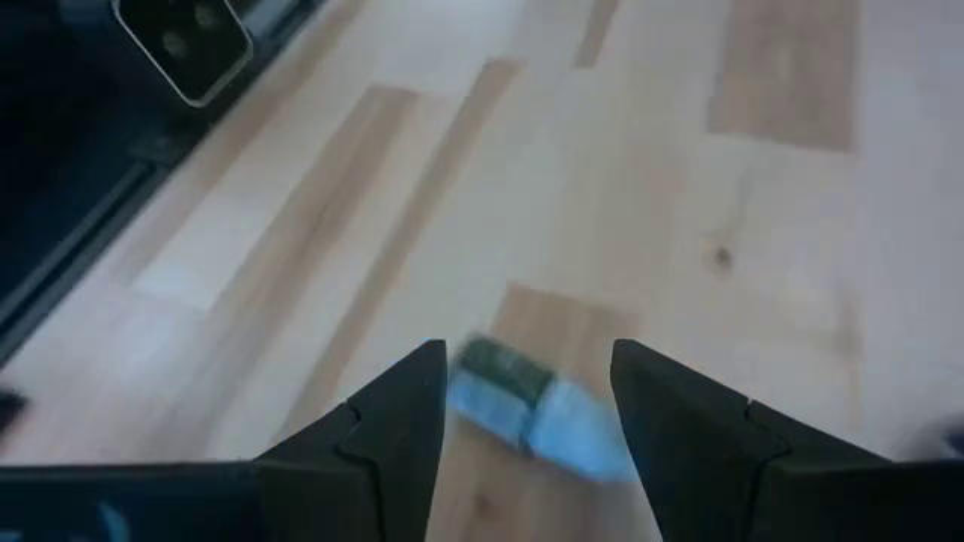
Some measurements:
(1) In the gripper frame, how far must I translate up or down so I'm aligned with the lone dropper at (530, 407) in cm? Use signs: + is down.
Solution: +0.8
